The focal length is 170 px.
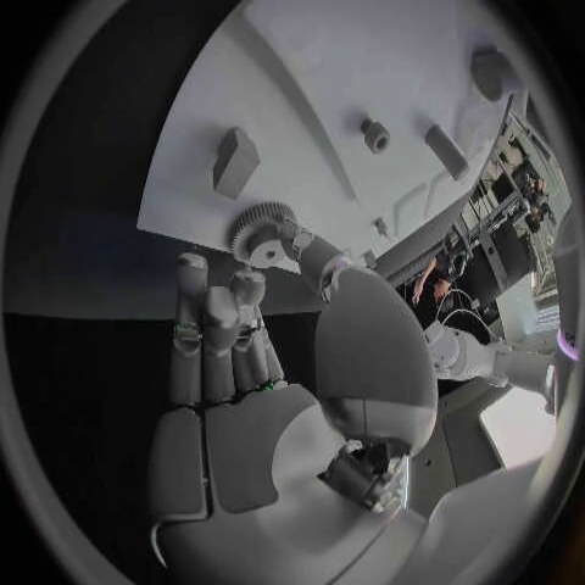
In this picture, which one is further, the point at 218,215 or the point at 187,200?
the point at 218,215

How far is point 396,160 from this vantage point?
0.322 feet

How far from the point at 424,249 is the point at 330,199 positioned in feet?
2.05

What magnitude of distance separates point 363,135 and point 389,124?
0.02 meters

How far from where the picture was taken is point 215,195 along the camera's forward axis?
91mm

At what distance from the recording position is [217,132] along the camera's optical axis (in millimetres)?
61

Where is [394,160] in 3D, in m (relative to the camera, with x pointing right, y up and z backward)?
(0.084, 0.083, -0.098)

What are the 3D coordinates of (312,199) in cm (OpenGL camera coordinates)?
(2.1, 6.2, -12.9)

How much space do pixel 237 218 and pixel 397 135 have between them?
12.7 cm

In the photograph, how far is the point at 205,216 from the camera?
0.10 m

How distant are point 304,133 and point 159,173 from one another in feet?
0.27

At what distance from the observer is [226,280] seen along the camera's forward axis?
0.18 metres

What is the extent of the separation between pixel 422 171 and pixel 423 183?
0.04 m

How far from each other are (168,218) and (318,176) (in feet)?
0.35

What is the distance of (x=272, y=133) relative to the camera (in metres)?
0.07

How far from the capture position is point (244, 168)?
0.200 ft

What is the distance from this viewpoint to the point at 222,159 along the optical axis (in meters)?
0.06

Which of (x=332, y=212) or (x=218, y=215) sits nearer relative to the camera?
(x=218, y=215)

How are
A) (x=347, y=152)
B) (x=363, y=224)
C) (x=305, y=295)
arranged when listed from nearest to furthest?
(x=347, y=152), (x=363, y=224), (x=305, y=295)

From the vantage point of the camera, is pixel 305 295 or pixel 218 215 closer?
pixel 218 215

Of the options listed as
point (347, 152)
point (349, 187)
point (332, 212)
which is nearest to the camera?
point (347, 152)

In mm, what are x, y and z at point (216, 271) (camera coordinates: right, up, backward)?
(-76, 18, -164)

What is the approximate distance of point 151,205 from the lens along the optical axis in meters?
0.07
